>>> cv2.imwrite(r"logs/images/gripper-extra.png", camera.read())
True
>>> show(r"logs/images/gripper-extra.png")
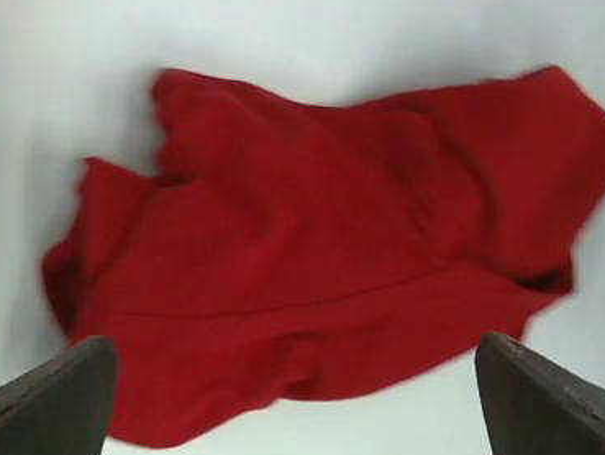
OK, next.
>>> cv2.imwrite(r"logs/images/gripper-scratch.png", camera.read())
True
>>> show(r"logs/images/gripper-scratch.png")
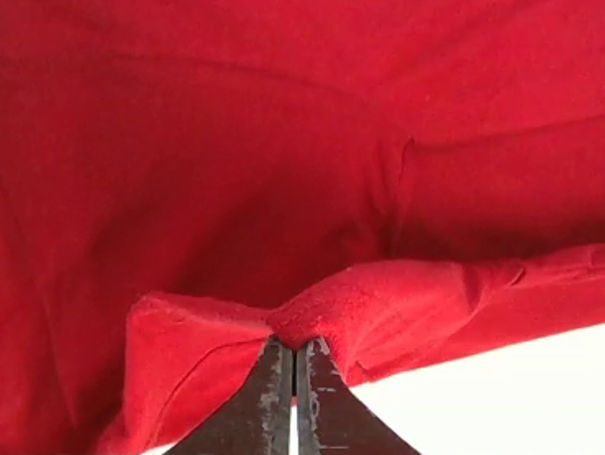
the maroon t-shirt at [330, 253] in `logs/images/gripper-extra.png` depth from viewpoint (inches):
14.7
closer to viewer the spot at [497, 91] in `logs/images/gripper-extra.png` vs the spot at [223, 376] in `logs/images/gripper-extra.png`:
spot at [223, 376] in `logs/images/gripper-extra.png`
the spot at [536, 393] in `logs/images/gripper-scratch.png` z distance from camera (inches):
16.3
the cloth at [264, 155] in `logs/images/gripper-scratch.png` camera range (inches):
12.8
